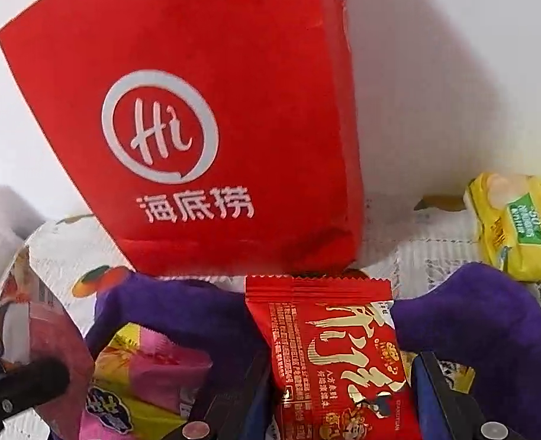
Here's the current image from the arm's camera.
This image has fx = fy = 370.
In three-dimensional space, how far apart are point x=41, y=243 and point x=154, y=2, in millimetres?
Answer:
Around 435 millimetres.
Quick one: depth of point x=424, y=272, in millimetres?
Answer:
Close to 277 millimetres.
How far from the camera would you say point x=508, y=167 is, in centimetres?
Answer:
30 centimetres, roughly.
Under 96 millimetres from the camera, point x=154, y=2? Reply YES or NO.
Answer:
NO
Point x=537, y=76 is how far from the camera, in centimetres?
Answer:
It's about 24 centimetres away.
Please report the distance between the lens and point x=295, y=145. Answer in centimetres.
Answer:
About 21 centimetres from the camera.
